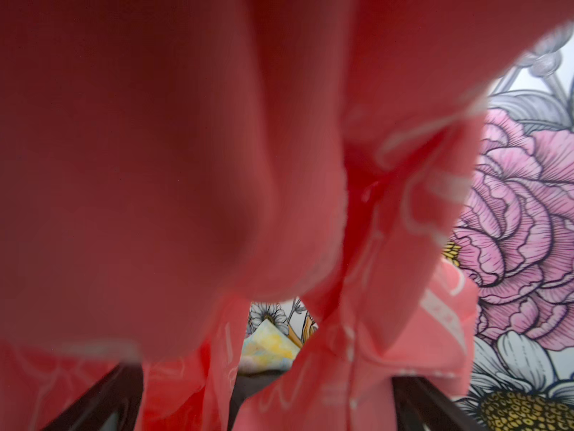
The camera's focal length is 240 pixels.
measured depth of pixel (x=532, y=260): 0.307 metres
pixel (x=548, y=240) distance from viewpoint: 0.299 metres
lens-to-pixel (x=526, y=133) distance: 0.305 metres
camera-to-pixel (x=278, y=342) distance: 0.386 metres
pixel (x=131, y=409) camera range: 0.075 metres
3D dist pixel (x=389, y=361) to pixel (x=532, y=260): 0.339 metres
